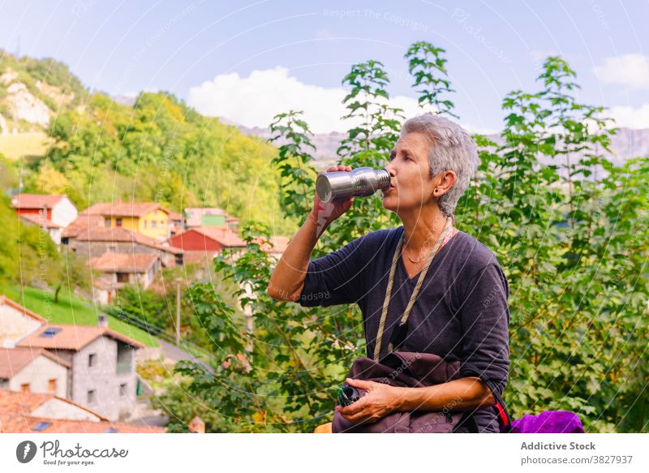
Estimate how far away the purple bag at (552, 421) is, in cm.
188.5
